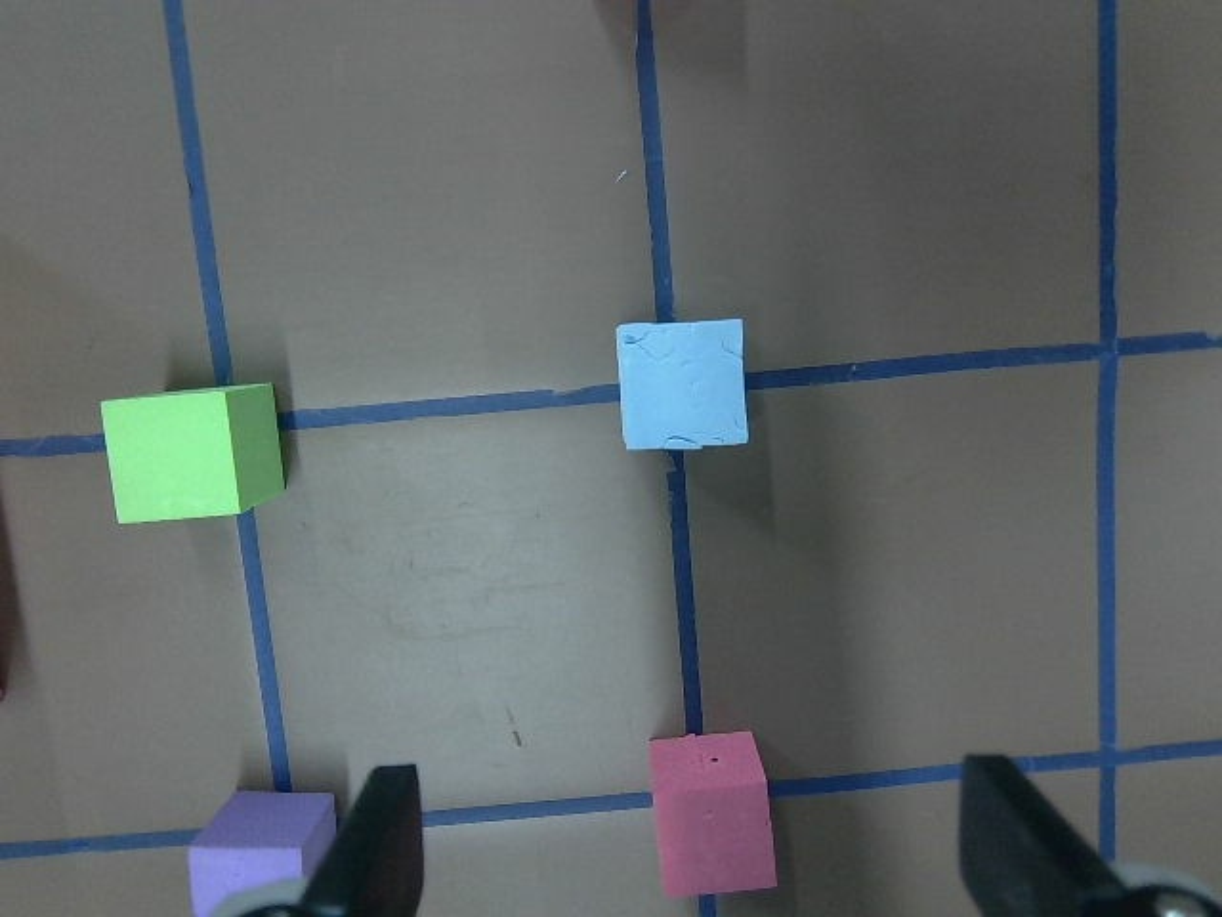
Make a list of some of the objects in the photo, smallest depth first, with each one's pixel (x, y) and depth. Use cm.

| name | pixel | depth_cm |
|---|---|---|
| light blue block | [682, 384] | 42.0 |
| green block | [214, 451] | 42.4 |
| pink block | [711, 797] | 45.6 |
| purple block | [256, 839] | 46.6 |

